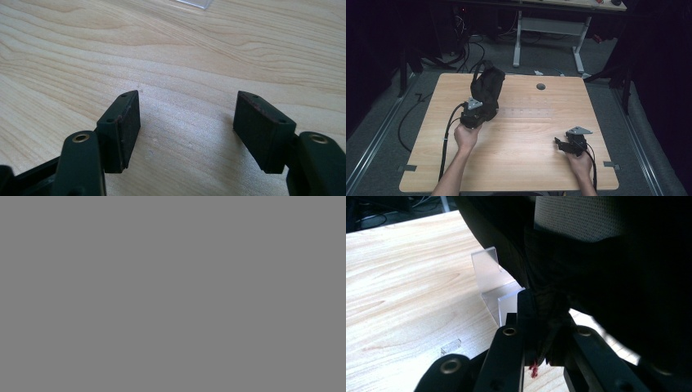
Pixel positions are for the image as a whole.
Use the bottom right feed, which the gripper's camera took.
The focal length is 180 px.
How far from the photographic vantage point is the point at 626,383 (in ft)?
0.17

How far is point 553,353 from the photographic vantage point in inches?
3.26

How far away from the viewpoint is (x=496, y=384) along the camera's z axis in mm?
51

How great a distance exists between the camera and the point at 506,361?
0.06 meters

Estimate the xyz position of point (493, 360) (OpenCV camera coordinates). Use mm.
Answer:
(-8, 22, 58)

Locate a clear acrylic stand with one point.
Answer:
[486,271]

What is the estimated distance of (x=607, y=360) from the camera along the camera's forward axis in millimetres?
59

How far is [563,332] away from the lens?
8.0 centimetres

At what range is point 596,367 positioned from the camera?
0.06 metres

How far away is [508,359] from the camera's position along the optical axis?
0.06m
